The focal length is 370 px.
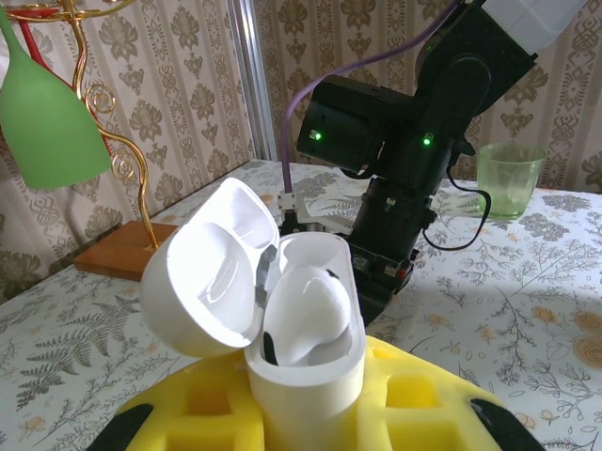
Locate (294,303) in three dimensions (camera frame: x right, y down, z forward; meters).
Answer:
(-0.002, 0.014, 0.064)

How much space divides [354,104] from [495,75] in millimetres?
100

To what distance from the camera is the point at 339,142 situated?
0.980 feet

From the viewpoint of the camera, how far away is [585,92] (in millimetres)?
549

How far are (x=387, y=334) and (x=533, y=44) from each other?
270 mm

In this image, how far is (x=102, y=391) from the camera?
344 mm

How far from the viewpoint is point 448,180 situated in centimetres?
65.8

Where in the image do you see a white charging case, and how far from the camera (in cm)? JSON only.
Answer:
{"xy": [306, 371], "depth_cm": 5.8}

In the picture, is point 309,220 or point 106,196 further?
point 106,196

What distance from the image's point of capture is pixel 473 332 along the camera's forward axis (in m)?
0.355

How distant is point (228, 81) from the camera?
2.609ft

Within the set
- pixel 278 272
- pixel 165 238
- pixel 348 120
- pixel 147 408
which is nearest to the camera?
pixel 147 408

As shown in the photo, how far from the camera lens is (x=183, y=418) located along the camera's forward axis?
0.190 ft

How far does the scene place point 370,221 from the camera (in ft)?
1.011

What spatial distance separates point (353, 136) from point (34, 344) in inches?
16.42

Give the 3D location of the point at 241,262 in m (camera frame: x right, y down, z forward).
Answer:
(-0.013, 0.007, 0.074)

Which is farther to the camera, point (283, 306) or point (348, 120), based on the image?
point (348, 120)

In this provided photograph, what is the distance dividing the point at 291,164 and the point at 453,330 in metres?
0.547
